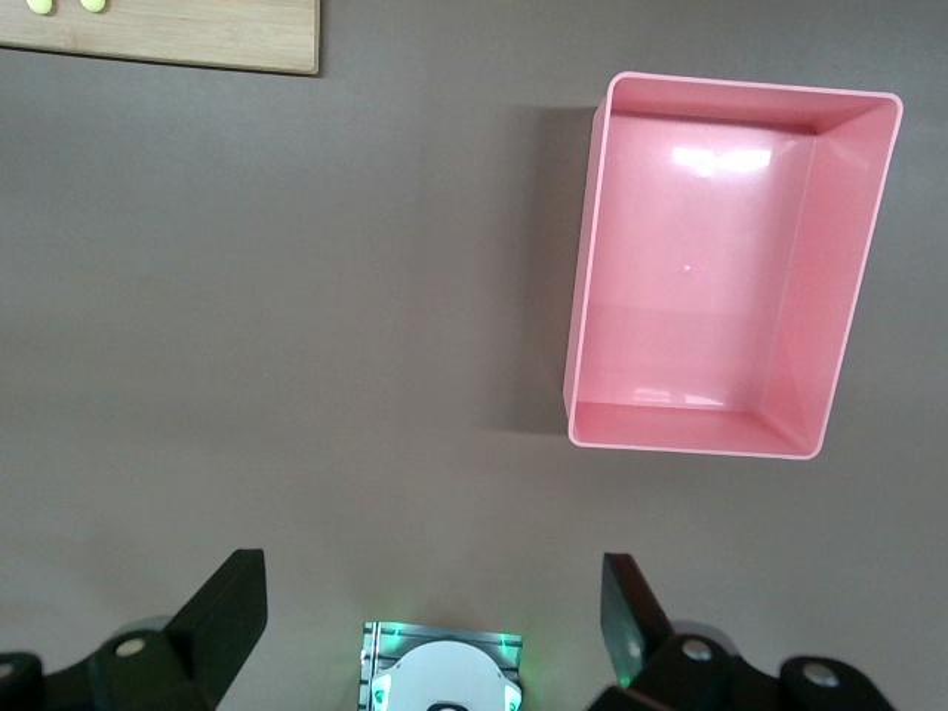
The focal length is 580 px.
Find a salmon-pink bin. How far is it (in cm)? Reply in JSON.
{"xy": [735, 191], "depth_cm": 56.9}
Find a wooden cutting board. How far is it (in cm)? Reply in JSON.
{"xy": [264, 36], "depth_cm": 52.7}
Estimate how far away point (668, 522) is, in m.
0.661
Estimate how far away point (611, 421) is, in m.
0.580
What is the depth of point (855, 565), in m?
0.673
